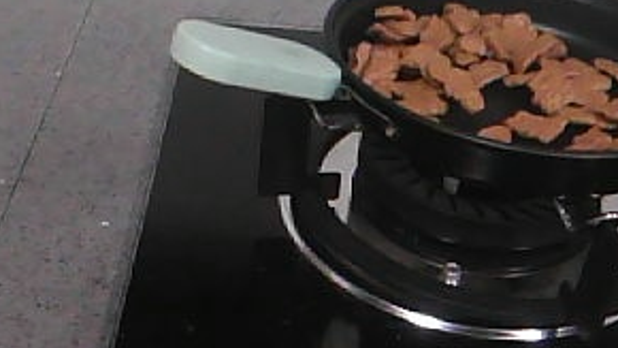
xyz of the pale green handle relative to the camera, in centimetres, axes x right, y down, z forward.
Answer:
(-3.0, -5.1, 33.3)
